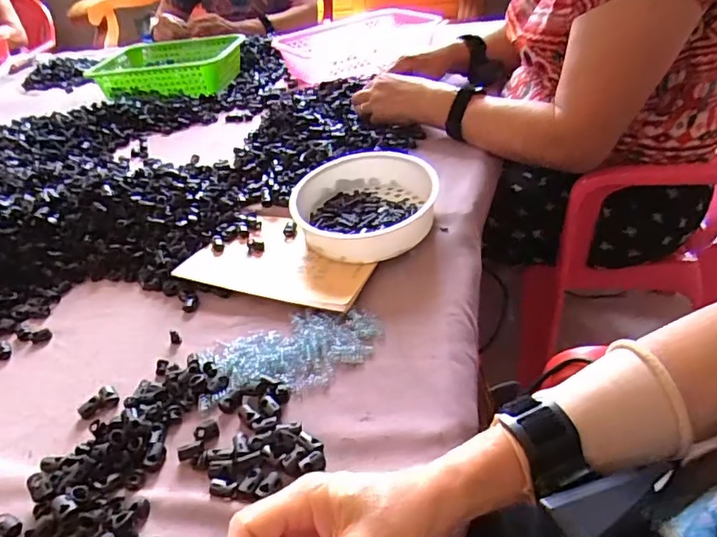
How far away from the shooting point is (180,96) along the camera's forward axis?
1.063m

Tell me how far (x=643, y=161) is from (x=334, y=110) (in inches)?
18.35

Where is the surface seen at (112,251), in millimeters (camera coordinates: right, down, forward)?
(-296, -20, 637)

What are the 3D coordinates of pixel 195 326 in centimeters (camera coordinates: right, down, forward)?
(-16.5, 5.9, 53.9)

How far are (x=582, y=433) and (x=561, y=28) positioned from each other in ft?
1.821

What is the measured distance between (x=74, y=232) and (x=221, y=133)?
355mm

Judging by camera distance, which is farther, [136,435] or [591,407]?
[136,435]

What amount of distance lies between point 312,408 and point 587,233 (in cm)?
52.4

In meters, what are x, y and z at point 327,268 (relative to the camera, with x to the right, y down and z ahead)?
(-0.033, 0.000, 0.571)

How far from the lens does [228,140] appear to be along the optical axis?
878mm

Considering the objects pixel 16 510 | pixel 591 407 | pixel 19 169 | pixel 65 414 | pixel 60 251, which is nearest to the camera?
pixel 591 407

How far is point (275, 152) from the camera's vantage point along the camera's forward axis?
75.5 cm

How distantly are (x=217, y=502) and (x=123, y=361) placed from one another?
20.4cm

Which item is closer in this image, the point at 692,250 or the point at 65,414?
the point at 65,414

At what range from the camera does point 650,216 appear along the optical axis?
762 millimetres

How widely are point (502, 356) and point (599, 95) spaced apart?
0.431 metres

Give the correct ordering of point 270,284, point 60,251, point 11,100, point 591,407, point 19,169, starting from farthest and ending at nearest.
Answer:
point 11,100, point 19,169, point 60,251, point 270,284, point 591,407

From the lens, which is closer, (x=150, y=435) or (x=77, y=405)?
(x=150, y=435)

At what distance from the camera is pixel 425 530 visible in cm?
28.7

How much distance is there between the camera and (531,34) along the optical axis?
0.732 m

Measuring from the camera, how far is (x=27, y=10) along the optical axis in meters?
1.871

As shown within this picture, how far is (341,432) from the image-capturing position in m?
0.412

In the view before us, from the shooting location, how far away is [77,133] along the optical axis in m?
0.911
